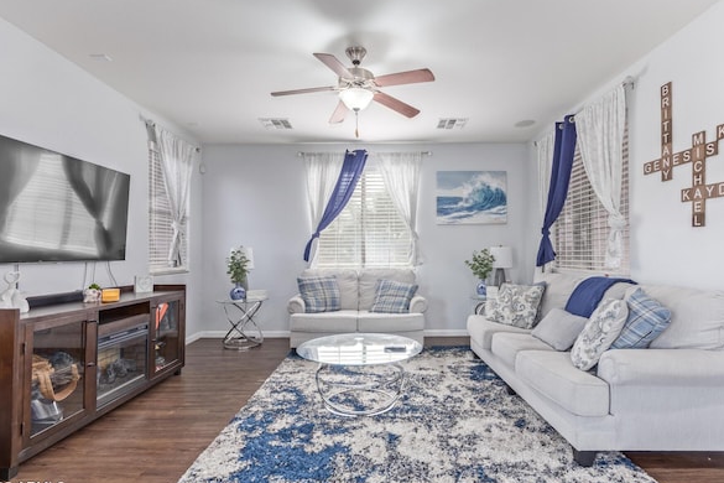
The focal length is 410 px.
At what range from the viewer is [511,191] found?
18.6 feet

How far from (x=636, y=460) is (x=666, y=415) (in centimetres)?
35

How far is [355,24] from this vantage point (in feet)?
9.08

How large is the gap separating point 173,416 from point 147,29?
2746mm

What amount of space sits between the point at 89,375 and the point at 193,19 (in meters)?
2.48

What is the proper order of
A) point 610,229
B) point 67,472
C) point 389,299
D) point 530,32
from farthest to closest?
point 389,299 > point 610,229 > point 530,32 > point 67,472

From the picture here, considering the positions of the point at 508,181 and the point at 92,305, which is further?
the point at 508,181

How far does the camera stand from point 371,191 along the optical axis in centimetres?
580

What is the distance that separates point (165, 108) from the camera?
175 inches

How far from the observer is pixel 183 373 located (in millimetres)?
4083

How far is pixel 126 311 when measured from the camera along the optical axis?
3429 mm

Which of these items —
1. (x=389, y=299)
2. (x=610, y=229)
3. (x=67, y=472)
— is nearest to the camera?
(x=67, y=472)

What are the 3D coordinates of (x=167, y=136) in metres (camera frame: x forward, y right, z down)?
(4.79, -2.24, -1.21)

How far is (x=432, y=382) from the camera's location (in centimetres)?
362

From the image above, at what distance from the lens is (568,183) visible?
440cm

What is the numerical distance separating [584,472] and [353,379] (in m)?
2.03

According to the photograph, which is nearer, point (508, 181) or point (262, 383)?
point (262, 383)

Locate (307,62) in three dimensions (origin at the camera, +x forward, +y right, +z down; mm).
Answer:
(3316, -436, -1443)

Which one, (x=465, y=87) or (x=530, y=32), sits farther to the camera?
(x=465, y=87)

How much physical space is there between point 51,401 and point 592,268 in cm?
459

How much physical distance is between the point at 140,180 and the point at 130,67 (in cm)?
126

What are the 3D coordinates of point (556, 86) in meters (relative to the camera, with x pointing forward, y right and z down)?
(3.77, 1.82, -1.45)

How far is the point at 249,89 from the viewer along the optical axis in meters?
3.89
